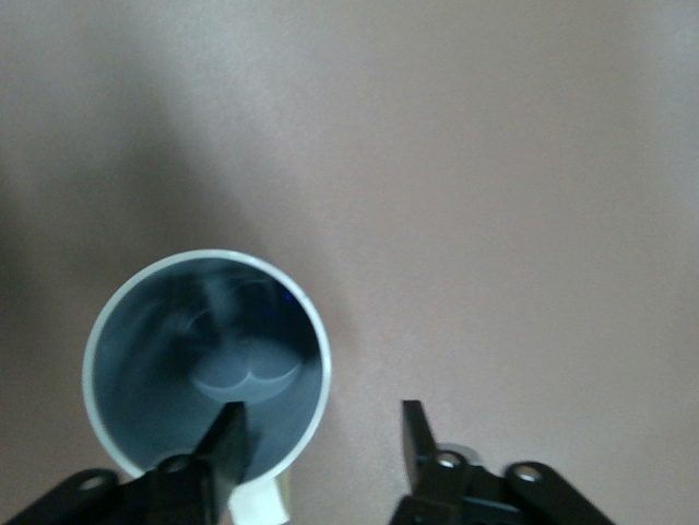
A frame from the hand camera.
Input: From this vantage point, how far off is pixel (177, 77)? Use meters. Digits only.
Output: 0.23
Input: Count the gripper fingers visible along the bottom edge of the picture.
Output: There are two gripper fingers.
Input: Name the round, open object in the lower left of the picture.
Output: A cup.
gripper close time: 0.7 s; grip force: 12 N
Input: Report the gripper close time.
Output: 0.7 s
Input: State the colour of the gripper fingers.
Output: The gripper fingers are black.
